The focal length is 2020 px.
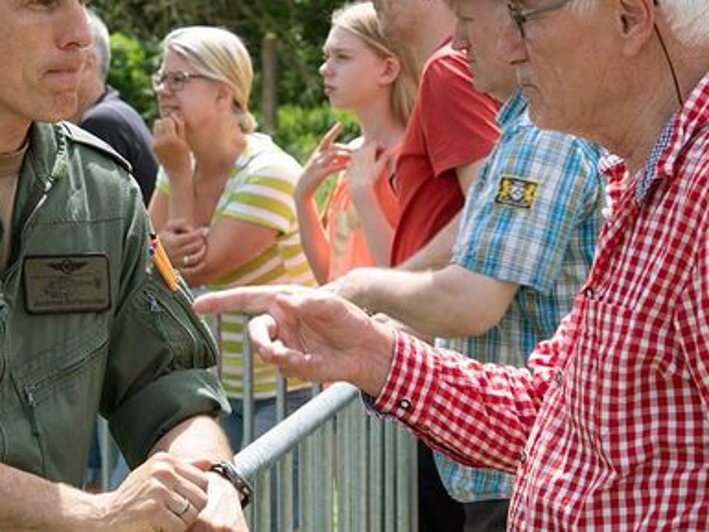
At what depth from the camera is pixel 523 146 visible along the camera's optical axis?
372cm

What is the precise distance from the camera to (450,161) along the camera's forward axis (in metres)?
4.51

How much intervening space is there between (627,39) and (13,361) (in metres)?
1.03

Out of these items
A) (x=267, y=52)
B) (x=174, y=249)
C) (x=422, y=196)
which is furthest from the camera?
(x=267, y=52)

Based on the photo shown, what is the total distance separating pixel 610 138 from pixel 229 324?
11.4 feet

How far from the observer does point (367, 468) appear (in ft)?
12.7

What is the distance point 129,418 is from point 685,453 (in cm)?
116

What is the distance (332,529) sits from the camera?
350 cm

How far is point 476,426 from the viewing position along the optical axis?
298cm

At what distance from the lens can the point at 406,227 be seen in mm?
4689

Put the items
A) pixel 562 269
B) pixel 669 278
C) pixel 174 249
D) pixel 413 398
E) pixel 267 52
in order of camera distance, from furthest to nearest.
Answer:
pixel 267 52 → pixel 174 249 → pixel 562 269 → pixel 413 398 → pixel 669 278

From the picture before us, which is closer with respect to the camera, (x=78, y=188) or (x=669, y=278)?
(x=669, y=278)

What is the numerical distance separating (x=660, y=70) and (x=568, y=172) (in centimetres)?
120

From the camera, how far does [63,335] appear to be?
9.96 feet

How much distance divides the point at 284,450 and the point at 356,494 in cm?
55

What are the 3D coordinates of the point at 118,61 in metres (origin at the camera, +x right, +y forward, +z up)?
(-2.42, 20.73, 2.10)

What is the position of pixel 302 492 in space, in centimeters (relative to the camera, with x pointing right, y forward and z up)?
(-9, 337, -38)

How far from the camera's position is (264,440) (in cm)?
318

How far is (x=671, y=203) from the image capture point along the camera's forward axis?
7.84ft

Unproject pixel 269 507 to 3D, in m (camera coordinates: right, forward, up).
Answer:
(-0.13, 3.18, -0.38)

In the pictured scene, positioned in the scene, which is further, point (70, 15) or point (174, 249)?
point (174, 249)

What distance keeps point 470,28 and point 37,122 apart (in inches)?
44.7

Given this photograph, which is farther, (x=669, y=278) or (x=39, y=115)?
(x=39, y=115)
